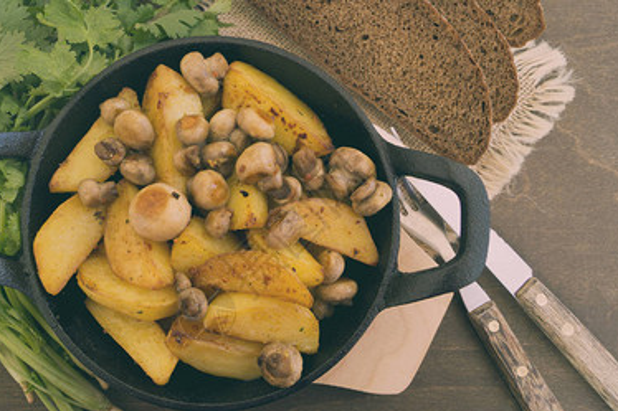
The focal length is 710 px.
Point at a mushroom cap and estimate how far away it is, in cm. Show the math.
Location: (159, 212)
Edges: (129, 217), (190, 208)
Span in pixels = √((190 - 129)² + (217 - 208)²) = 62 px
True span ≈ 3.0 cm
Distance from the camera = focal length × true span / span in pixels = 710 × 3.0 / 62 = 34.4 cm
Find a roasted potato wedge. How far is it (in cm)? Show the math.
Location: (166, 118)
Edges: (167, 66), (171, 185)
Span in pixels = √((171 - 167)² + (185 - 66)²) = 119 px
True span ≈ 6.3 cm
Distance from the camera = focal length × true span / span in pixels = 710 × 6.3 / 119 = 37.6 cm
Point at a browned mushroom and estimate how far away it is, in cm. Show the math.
Location: (280, 363)
Edges: (266, 344), (293, 383)
Span in pixels = √((293 - 266)² + (383 - 344)²) = 47 px
True span ≈ 2.4 cm
Distance from the camera = focal length × true span / span in pixels = 710 × 2.4 / 47 = 36.3 cm
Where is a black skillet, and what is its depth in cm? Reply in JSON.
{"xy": [71, 299], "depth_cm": 39.8}
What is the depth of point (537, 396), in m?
0.47
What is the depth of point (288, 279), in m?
0.36
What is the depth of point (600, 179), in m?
0.51
